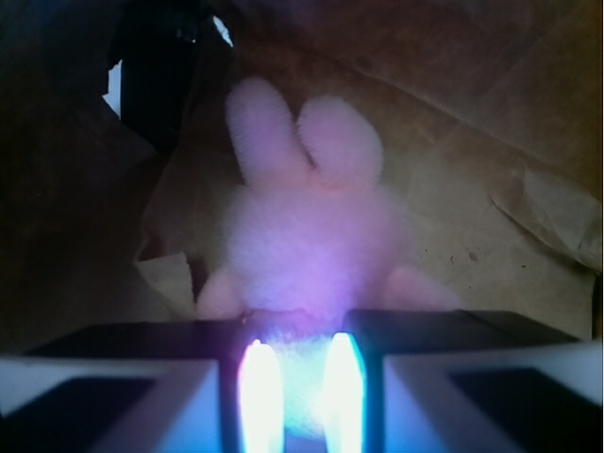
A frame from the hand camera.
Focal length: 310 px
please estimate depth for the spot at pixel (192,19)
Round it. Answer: It's about 3 inches away.
